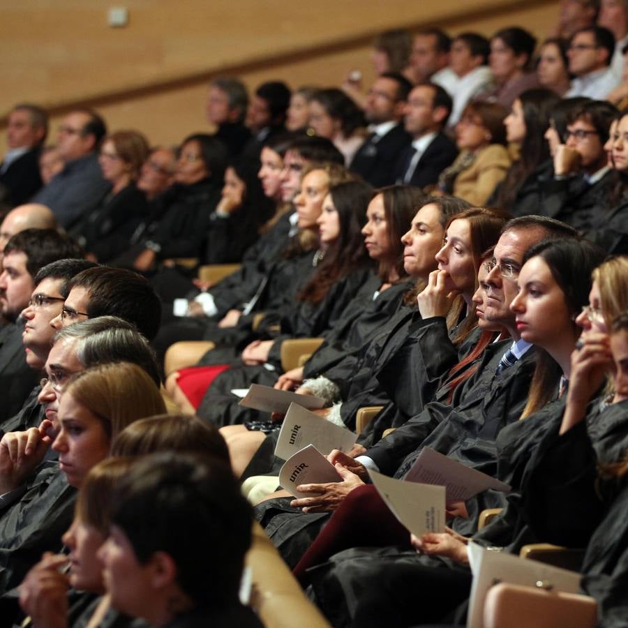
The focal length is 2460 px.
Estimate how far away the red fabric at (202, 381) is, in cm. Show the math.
Opposite edges: (226, 364), (193, 408)
True span ≈ 21.5 cm
Span in the image = √((226 − 193)² + (408 − 364)²) = 55 px
Depth = focal length × true span / span in the image = 2460 × 21.5 / 55 = 961.6 cm
